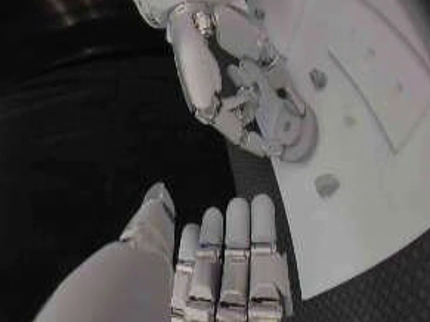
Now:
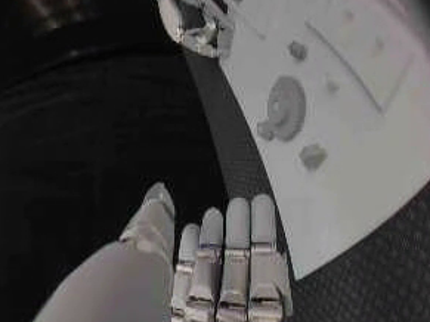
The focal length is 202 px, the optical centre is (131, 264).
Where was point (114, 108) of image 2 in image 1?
[128, 108]
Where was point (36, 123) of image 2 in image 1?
[49, 118]
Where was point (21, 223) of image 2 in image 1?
[31, 218]
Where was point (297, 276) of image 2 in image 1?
[304, 296]
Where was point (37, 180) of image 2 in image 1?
[49, 176]
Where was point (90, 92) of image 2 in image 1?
[105, 90]
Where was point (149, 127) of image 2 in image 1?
[163, 130]
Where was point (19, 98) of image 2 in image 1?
[33, 91]
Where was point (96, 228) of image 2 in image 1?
[107, 227]
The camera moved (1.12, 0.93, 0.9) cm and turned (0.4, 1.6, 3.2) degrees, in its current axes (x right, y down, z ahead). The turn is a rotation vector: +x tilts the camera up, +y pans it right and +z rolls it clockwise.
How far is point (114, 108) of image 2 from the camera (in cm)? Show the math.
Same point in image 1: (128, 108)
Lens distortion: too large to triangulate
Estimated depth ≈ 98.3 cm
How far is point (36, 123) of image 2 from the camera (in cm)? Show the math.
Same point in image 1: (49, 118)
Lens distortion: too large to triangulate
Estimated depth ≈ 103.5 cm
